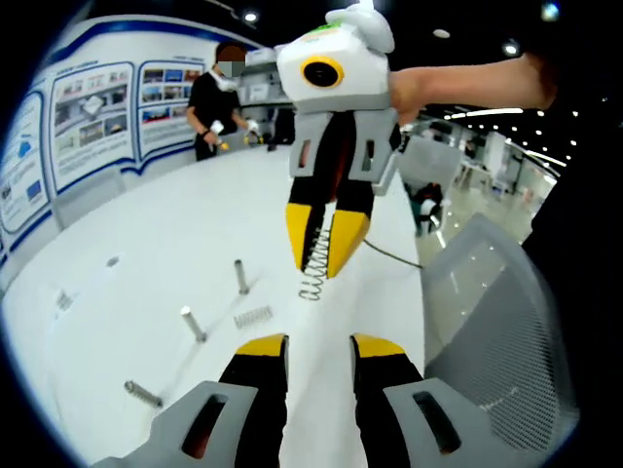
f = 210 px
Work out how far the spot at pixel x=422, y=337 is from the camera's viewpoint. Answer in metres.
Its depth is about 0.234 m.
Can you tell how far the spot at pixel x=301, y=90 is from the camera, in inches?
Somewhere near 4.7 in.
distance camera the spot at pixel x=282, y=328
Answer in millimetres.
About 245 mm.
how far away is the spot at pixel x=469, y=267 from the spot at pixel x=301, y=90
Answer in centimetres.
roughly 32.8 cm
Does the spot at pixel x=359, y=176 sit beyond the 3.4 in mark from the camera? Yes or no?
Yes.
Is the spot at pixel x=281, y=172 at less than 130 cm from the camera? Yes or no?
Yes.
